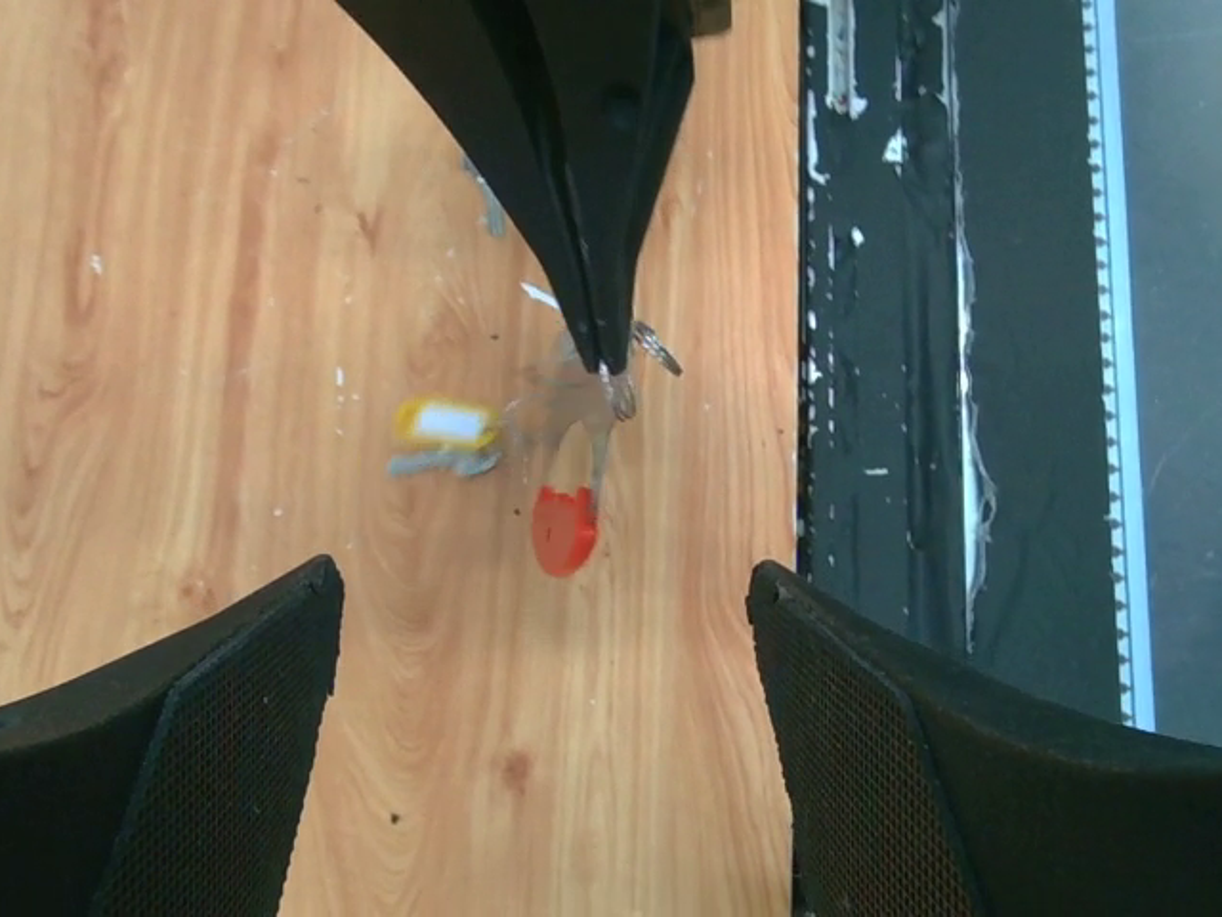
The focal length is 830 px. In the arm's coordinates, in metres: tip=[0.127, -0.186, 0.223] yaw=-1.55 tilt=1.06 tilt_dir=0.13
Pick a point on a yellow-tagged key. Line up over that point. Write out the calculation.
Yellow-tagged key: at (436, 421)
Spot straight below the gripper: (640, 596)
Offset right in the image ≈ -0.094 m
Offset up in the image ≈ 0.079 m
Image right, in the arm's axes = (cos(yaw), sin(yaw)) = (cos(-1.55), sin(-1.55)) = (0.021, -1.000)
Image up, in the arm's axes = (-sin(yaw), cos(yaw)) = (1.000, 0.021)
Move = offset right × image right + offset up × image up = -0.094 × (0.021, -1.000) + 0.079 × (1.000, 0.021) = (0.077, 0.096) m
New position = tip + move = (0.127, -0.186) + (0.077, 0.096) = (0.204, -0.090) m
Length of the move = √(0.077² + 0.096²) = 0.123 m
Lined up before moving (within 0.02 m)? 0.123 ≥ 0.02, so no
